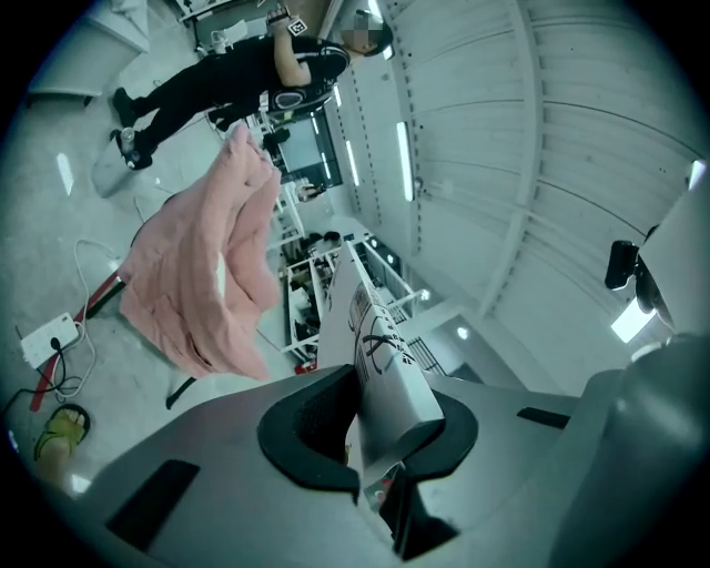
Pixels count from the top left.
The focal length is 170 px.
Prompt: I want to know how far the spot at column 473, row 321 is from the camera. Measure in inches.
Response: About 87.2 in

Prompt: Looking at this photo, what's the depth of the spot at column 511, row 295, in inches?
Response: About 66.6 in

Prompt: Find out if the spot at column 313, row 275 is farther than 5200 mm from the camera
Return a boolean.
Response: False

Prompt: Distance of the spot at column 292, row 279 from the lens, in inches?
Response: About 114.4 in

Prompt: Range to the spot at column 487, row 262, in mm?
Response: About 1949 mm

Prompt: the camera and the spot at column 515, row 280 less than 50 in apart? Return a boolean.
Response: False

